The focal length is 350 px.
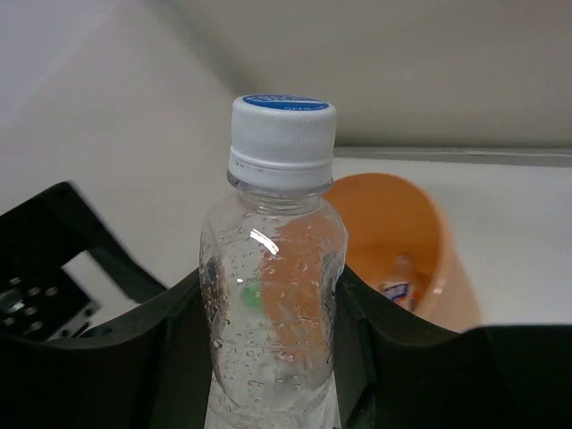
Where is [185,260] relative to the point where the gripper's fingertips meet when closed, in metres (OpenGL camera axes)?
(-0.266, -0.096, -0.787)

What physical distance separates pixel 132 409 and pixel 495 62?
0.630m

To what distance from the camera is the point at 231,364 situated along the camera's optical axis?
0.116m

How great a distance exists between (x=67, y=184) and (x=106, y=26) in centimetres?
69.2

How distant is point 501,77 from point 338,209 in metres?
0.332

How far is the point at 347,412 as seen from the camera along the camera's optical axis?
97 millimetres

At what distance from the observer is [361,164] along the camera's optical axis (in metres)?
0.832

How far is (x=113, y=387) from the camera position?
0.055 m

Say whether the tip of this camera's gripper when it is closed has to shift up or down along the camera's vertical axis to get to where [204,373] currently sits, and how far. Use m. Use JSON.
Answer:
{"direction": "down", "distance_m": 0.029}

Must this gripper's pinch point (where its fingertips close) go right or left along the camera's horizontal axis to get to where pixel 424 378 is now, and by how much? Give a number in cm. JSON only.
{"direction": "right", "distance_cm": 2.4}

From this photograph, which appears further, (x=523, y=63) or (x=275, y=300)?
(x=523, y=63)

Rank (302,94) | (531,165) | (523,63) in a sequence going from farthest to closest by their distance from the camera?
(302,94)
(531,165)
(523,63)

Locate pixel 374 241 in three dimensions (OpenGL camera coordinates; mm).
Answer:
(131, -37, -535)

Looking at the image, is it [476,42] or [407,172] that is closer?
[476,42]

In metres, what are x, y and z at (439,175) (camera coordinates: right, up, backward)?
(0.294, 0.080, -0.682)

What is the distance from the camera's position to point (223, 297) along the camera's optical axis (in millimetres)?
109

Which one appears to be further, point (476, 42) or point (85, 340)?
point (476, 42)

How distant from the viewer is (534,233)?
20.52 inches

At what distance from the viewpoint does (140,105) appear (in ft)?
2.717

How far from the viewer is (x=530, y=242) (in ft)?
1.697

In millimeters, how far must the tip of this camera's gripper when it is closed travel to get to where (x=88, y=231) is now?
167

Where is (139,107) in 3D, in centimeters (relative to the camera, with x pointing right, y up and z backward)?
(-34.8, 25.8, -82.7)

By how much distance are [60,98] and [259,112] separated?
2.656ft

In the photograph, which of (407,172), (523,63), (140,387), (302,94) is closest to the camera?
(140,387)

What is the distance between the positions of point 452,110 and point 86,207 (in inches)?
24.57

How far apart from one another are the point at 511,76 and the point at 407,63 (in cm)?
16.3

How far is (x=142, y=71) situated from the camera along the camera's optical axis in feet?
2.701
